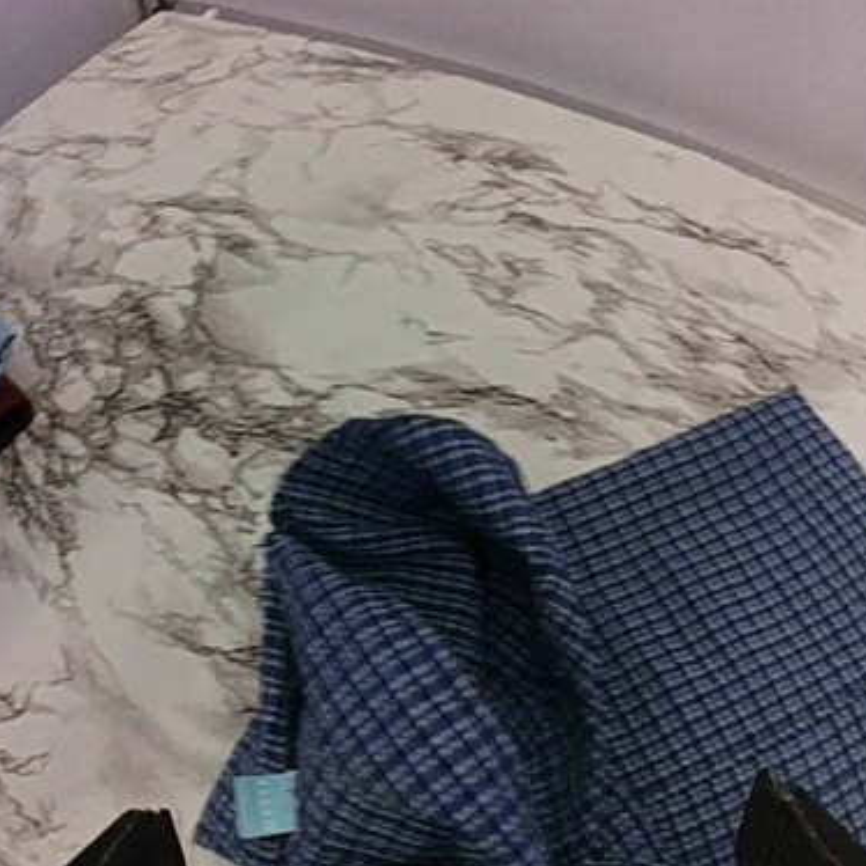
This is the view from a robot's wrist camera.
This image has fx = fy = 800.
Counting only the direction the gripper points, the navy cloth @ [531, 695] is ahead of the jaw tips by 14.6 cm.
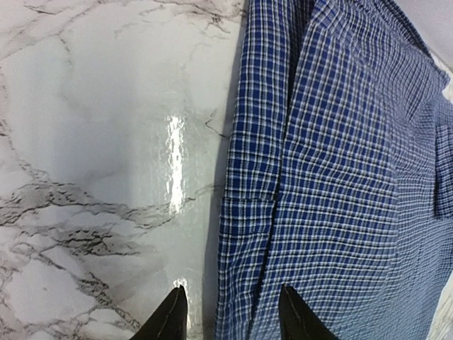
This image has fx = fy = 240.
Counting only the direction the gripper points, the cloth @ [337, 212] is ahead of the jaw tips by 5.0 cm.
